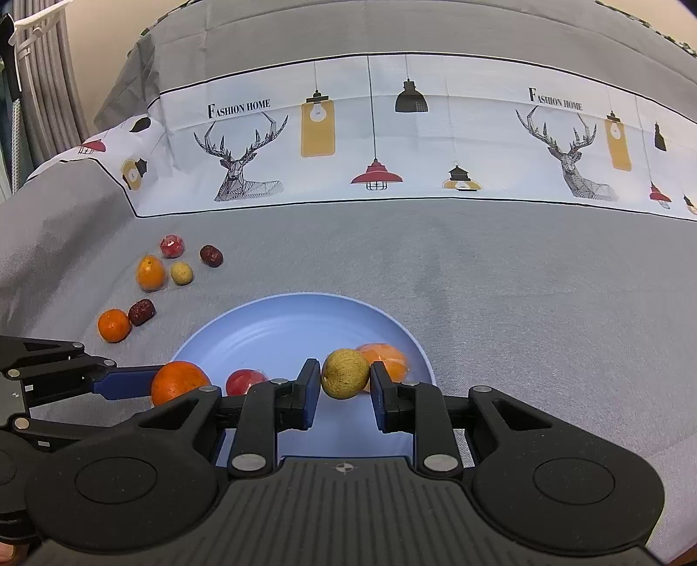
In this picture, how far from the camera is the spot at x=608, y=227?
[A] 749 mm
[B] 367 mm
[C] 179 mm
[B] 367 mm
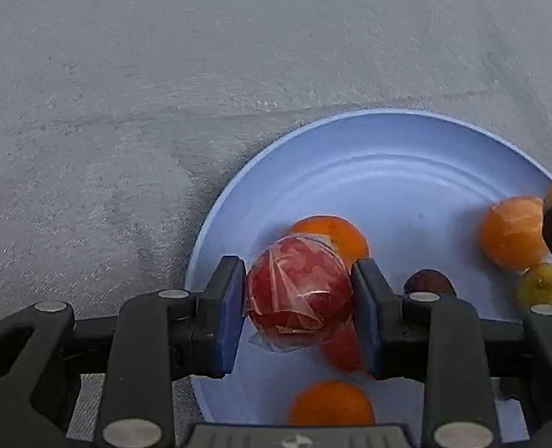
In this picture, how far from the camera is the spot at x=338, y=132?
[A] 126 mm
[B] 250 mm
[B] 250 mm
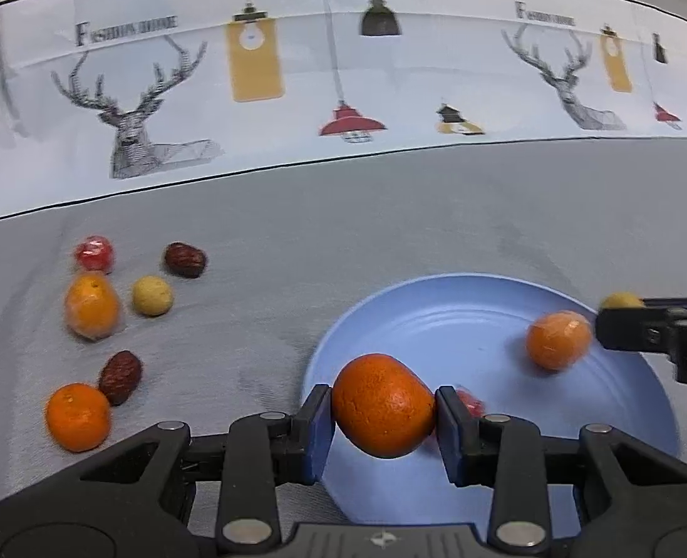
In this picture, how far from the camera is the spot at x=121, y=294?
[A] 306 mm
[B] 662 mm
[A] 306 mm
